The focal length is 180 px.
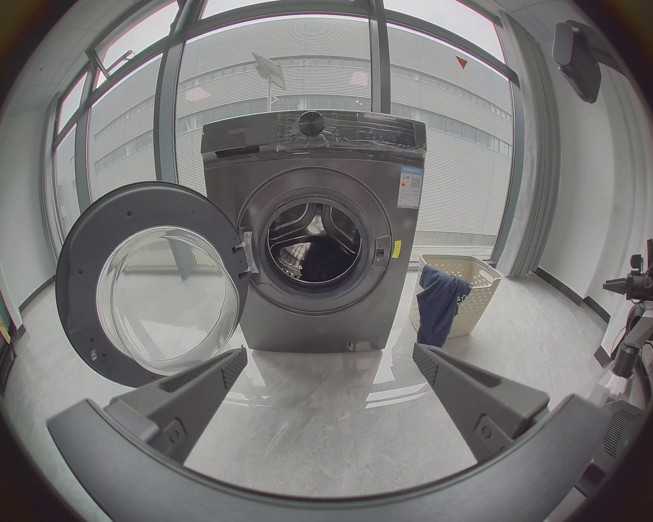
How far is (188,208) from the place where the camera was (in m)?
0.291

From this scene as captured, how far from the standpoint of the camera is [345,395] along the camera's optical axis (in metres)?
0.526

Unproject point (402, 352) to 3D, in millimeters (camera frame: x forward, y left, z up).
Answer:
(686, -335, -407)

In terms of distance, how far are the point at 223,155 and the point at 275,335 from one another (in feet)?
2.032

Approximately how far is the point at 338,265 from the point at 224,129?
56.0 centimetres

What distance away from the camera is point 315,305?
1.879 ft

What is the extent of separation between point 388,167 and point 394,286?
1.177 feet

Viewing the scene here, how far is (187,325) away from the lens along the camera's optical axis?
320 mm

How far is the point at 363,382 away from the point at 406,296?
655 millimetres

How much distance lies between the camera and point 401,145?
362mm

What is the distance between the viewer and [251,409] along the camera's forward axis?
459 millimetres

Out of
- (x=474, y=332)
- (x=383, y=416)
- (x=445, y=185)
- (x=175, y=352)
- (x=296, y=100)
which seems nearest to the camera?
(x=175, y=352)

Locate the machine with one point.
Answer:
(315,232)

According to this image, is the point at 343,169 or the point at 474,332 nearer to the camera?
the point at 343,169

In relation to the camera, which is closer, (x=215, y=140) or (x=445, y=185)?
(x=215, y=140)

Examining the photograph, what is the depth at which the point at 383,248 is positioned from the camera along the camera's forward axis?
0.496m

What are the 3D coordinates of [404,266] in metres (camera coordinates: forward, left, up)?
(0.517, -0.241, -0.021)

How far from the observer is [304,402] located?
0.500 meters
